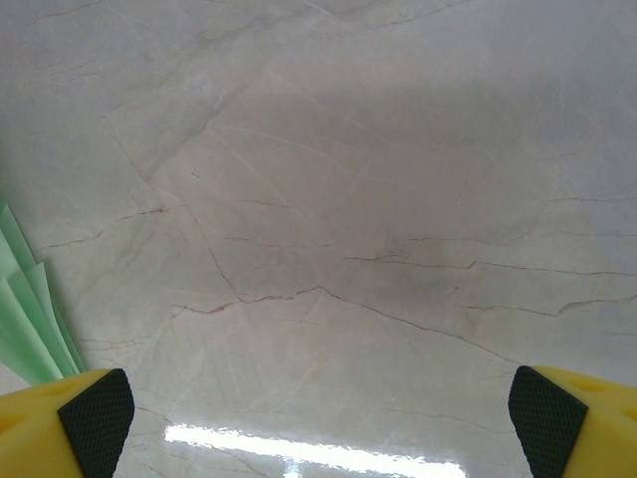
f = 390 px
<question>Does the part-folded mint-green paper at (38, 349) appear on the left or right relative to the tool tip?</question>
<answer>left</answer>
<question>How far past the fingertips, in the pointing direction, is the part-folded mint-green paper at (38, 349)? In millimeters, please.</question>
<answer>roughly 80 mm</answer>
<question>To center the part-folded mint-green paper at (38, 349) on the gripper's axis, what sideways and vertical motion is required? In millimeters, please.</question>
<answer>138 mm left / 61 mm down</answer>
